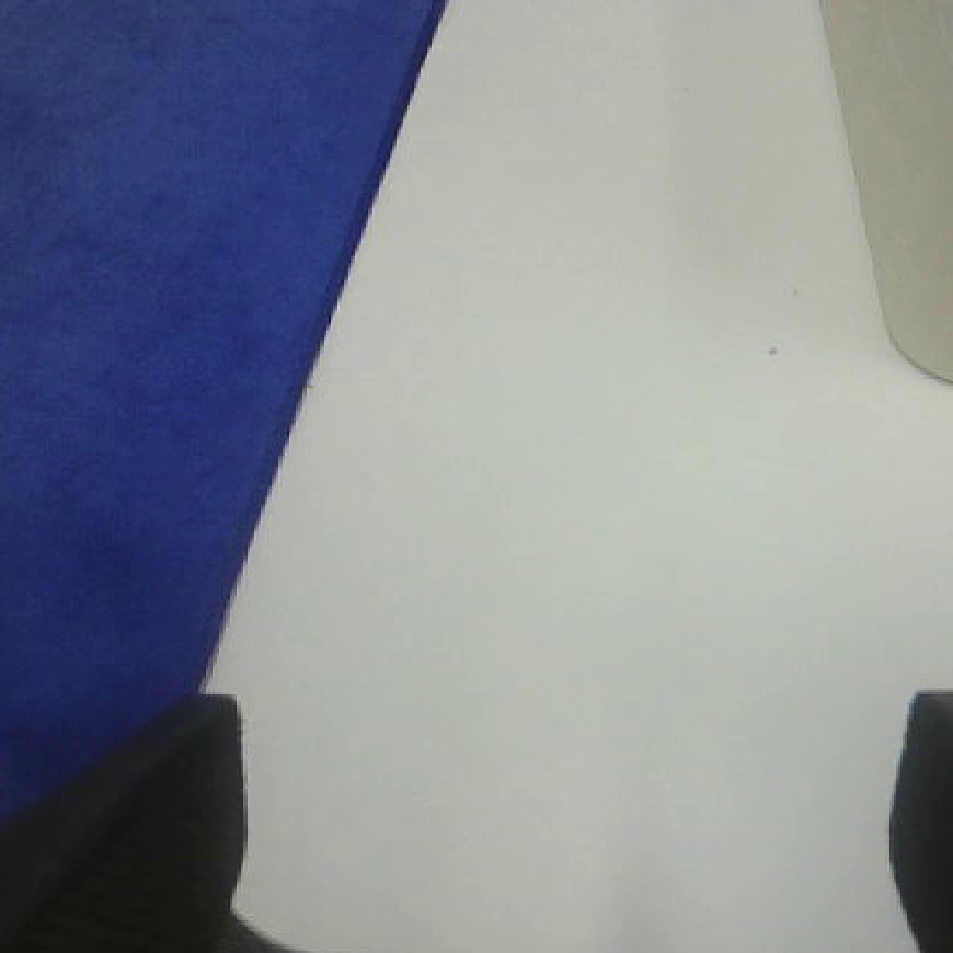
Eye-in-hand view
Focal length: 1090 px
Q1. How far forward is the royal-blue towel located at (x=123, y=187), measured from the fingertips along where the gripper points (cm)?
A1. 36.3cm

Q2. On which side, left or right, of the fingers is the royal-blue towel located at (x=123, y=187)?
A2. left

